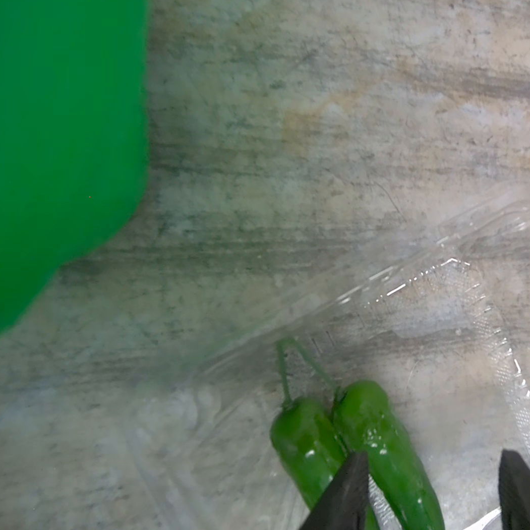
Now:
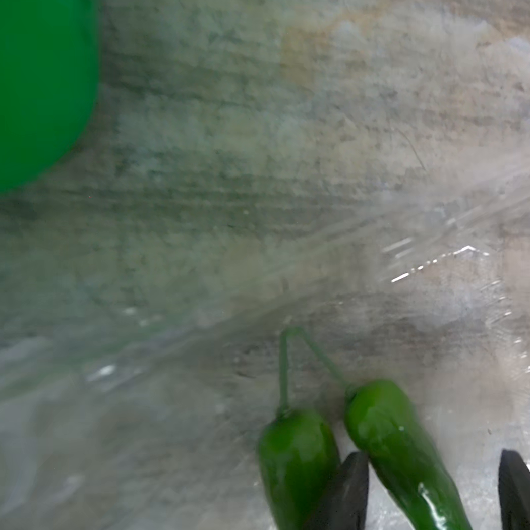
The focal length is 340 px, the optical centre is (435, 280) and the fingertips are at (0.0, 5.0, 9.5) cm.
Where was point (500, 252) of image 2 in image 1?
[464, 273]
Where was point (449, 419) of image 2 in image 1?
[431, 413]
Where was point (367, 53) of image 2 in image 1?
[349, 126]
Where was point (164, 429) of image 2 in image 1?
[202, 433]
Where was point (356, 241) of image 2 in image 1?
[347, 272]
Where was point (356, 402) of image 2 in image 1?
[346, 403]
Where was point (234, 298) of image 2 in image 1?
[252, 323]
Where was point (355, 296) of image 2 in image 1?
[348, 317]
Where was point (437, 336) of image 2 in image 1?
[417, 344]
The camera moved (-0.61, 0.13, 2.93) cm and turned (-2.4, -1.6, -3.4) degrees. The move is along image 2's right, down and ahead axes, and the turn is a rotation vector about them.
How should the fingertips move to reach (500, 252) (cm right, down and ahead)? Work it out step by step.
In image 1: (464, 273)
Lens distortion: small
Corrected for the turn = (464, 273) rotated by (2.4, 1.6, 3.4) degrees = (474, 261)
Parallax in x = 474 − 500 = -26 px
Pixels from centre = 474 − 435 = 39 px
Depth = (focal length × move right − pixels from centre × move ahead) ÷ parallax = (340 × (-0.61) − 39 × 2.93) ÷ (-26) = (-207.4 − 114.27) ÷ (-26) = -321.67 ÷ (-26) = 12.4 cm
Right of the camera = (x − centre x) × depth ÷ focal length = (500 − 435) × 12.4 ÷ 340 = 2.4 cm
Down from the camera = (y − centre y) × depth ÷ focal length = (252 − 280) × 12.4 ÷ 340 = -1.0 cm
Offset = (right, down, depth) − fingertips = (2.4, -1.0, 12.4) − (0.0, 5.0, 9.5) = (2.4, -6.0, 2.9) cm
If I closed now, would that point be between the fingertips? no
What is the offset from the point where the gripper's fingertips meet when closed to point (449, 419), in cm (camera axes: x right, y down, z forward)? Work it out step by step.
In image 1: (431, 413)
Lens distortion: small, but non-square pixels can throw off triangulation
Depth by eye ≈ 12.3 cm
Right of the camera ≈ 0.5 cm
Down from the camera ≈ 4.7 cm
Offset = (right, down, depth) − fingertips = (0.5, 4.7, 12.3) − (0.0, 5.0, 9.5) = (0.5, -0.3, 2.8) cm
If I closed now, would that point be between the fingertips? no
